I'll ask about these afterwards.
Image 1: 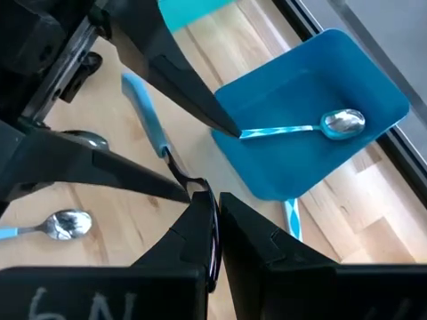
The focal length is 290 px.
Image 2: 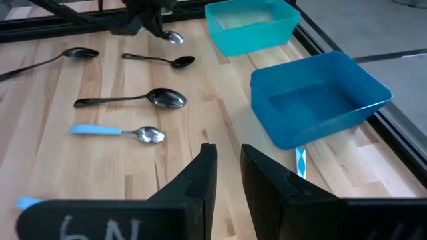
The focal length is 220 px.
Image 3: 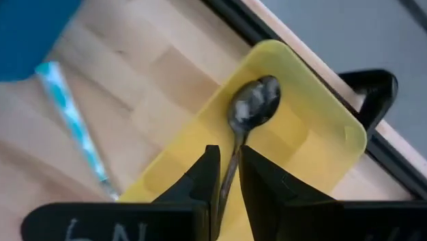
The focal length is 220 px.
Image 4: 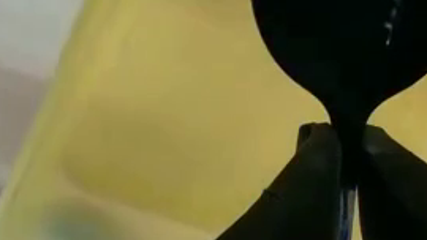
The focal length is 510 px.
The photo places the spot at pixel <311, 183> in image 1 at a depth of 26.9 cm.
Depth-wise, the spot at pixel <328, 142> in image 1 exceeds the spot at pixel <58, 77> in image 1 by 23.9 cm.
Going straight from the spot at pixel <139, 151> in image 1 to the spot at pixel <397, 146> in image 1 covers 30.0 cm.
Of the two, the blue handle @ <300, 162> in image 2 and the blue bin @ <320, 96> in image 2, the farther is the blue bin.
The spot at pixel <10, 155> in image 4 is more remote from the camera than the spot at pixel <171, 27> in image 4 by 4.3 cm.
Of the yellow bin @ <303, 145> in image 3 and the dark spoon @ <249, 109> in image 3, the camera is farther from the yellow bin.
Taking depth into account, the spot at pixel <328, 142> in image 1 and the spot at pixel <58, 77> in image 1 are 31.4 cm apart.
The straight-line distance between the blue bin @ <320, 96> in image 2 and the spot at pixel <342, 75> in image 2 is 5.3 cm.
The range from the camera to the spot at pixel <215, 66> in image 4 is 16.3 cm.
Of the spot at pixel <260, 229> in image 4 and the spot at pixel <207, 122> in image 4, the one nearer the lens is the spot at pixel <260, 229> in image 4.
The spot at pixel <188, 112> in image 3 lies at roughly 22.9 cm from the camera.
